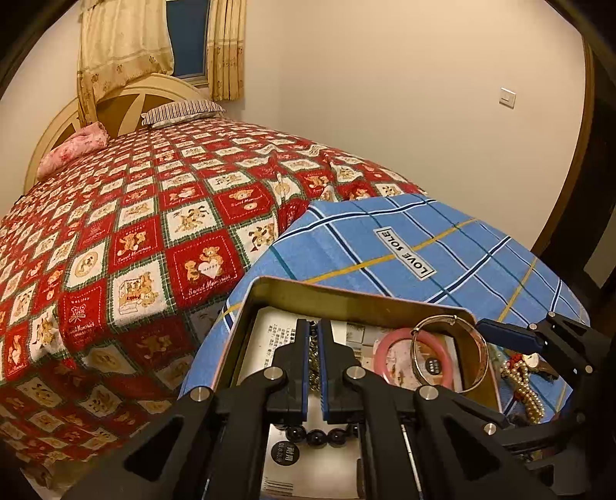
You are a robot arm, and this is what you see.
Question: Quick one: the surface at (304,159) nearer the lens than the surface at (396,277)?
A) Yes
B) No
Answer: B)

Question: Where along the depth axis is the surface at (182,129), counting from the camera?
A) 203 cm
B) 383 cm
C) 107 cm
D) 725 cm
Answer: C)

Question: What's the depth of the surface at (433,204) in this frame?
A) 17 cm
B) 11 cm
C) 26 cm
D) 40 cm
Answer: D)

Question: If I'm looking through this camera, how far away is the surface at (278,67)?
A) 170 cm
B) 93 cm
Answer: A)

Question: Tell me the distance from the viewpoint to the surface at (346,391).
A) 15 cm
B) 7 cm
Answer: B)

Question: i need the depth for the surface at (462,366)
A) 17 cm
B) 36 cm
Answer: A)

